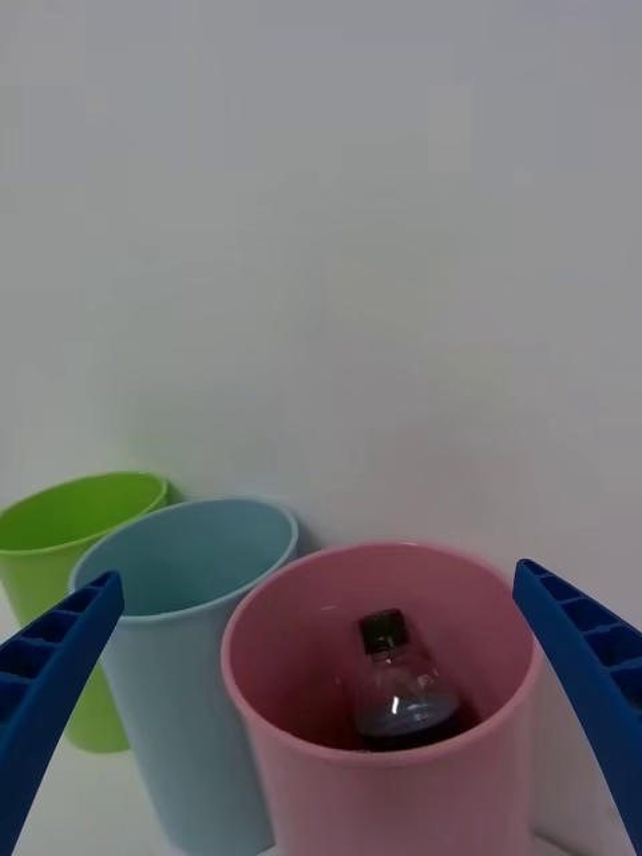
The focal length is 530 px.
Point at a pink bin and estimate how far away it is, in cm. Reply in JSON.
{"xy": [381, 789], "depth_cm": 22.0}
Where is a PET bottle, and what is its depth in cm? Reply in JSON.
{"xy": [393, 685], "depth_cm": 29.8}
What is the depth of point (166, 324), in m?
0.450
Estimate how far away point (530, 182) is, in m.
0.247
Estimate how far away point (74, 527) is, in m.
0.535
